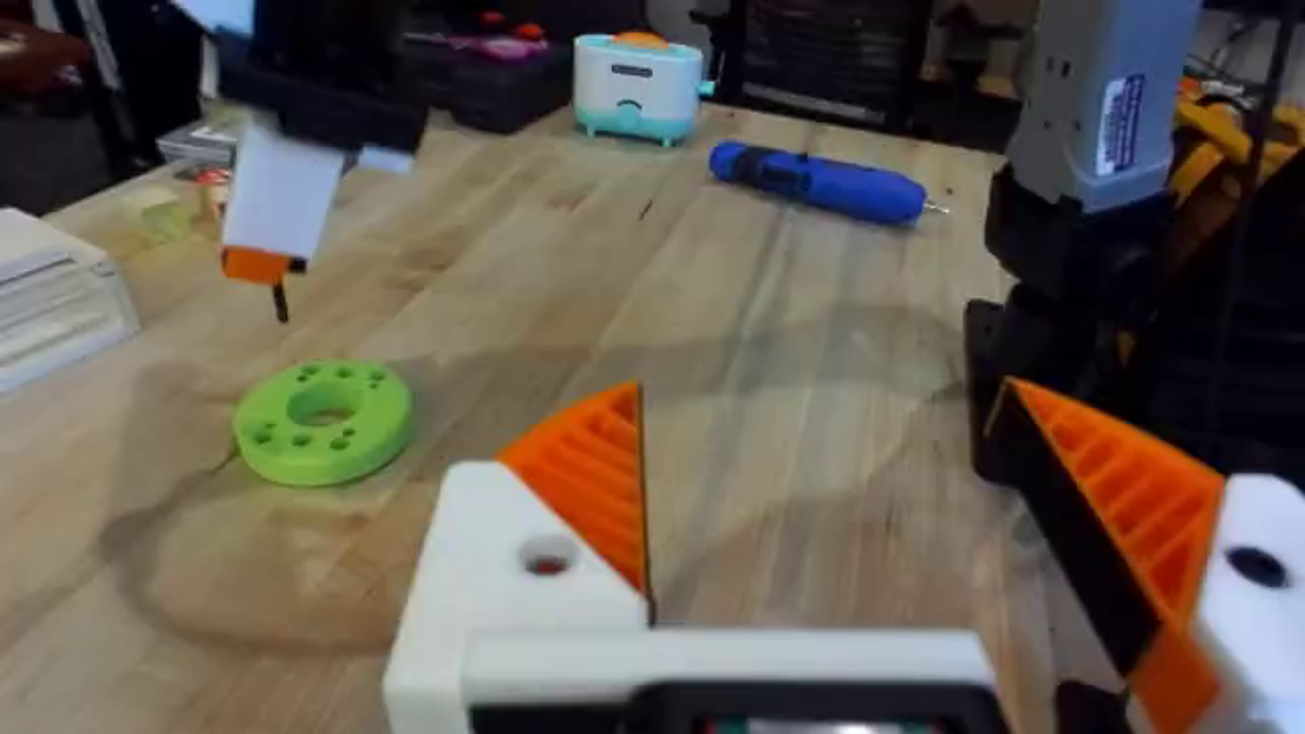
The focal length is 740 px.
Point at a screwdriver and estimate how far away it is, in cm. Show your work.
Location: (867, 192)
Edges: (710, 158), (946, 211)
Apparent span = √((946 - 710)² + (211 - 158)²) = 242 px
True span ≈ 23.7 cm
Distance from the camera = focal length × true span / apparent span = 740 × 23.7 / 242 = 72.5 cm
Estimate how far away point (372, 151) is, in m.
0.26
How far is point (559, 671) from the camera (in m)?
0.10
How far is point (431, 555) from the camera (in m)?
0.13
